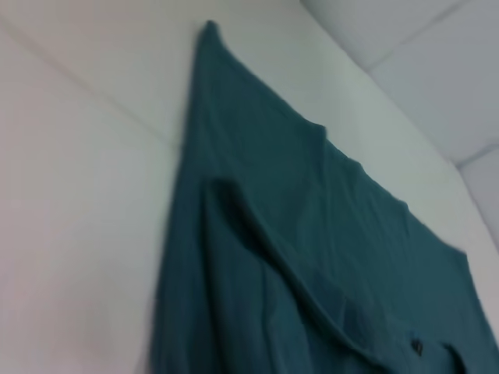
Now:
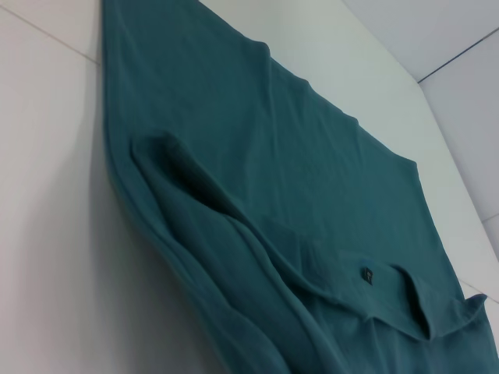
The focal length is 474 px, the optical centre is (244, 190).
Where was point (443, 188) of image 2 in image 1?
[490, 278]
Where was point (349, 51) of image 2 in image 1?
[395, 136]
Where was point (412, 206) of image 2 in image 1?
[462, 294]
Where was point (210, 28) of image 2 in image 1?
[273, 109]
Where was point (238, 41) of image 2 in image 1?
[297, 122]
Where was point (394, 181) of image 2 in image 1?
[444, 267]
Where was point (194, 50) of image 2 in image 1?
[260, 128]
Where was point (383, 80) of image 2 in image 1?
[428, 166]
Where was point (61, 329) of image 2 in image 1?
out of view
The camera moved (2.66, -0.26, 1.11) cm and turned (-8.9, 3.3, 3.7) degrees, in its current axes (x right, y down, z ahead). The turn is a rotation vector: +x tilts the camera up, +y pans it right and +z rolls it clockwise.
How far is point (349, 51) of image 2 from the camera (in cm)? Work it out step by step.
In image 1: (395, 136)
Lens distortion: small
With the camera's turn undone = (395, 136) rotated by (8.9, -3.3, -3.7) degrees = (363, 52)
Disparity in x = 363 − 349 = 14 px
Pixels from centre = 363 − 244 = 119 px
Depth = (focal length × move right − pixels from centre × move ahead) ÷ disparity = (474 × 2.66 − 119 × 1.11) ÷ 14 = (1260.84 − 132.09) ÷ 14 = 1128.75 ÷ 14 = 80.6 cm
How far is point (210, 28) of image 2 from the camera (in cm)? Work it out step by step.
In image 1: (273, 109)
Lens distortion: small
With the camera's turn undone = (273, 109) rotated by (8.9, -3.3, -3.7) degrees = (238, 30)
Disparity in x = 238 − 210 = 28 px
Pixels from centre = 238 − 244 = -6 px
Depth = (focal length × move right − pixels from centre × move ahead) ÷ disparity = (474 × 2.66 − (-6) × 1.11) ÷ 28 = (1260.84 − (-6.66)) ÷ 28 = 1267.5 ÷ 28 = 45.3 cm
